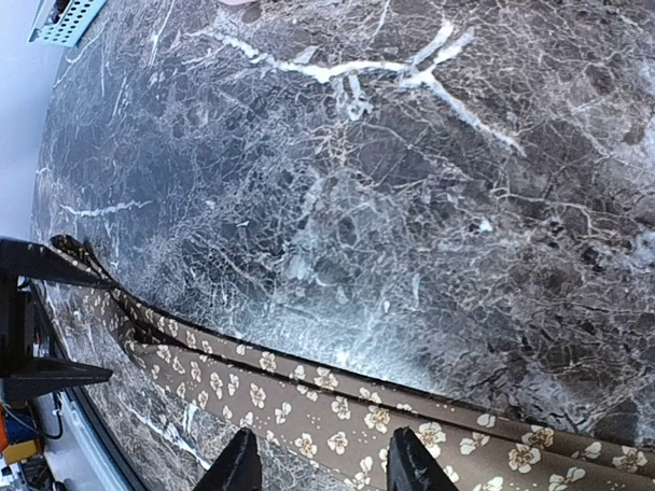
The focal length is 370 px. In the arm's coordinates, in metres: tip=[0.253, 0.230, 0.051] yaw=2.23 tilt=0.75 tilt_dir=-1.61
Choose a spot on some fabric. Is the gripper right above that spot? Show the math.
Fabric: at (336, 417)
Spot straight below the gripper: (388, 402)
Offset right in the picture ≈ -0.022 m
Offset up in the picture ≈ -0.011 m
Picture right, in the arm's axes = (cos(yaw), sin(yaw)) = (cos(2.23), sin(2.23)) = (-0.612, 0.790)
Picture up, in the arm's axes = (-sin(yaw), cos(yaw)) = (-0.790, -0.612)
Move = offset right × picture right + offset up × picture up = -0.022 × (-0.612, 0.790) + (-0.011) × (-0.790, -0.612) = (0.022, -0.011) m
Goal = tip + move = (0.253, 0.230) + (0.022, -0.011) = (0.275, 0.219) m
Length of the move = √(0.022² + (-0.011)²) = 0.025 m
Lined up (within 0.02 m)? 0.025 ≥ 0.02, so no
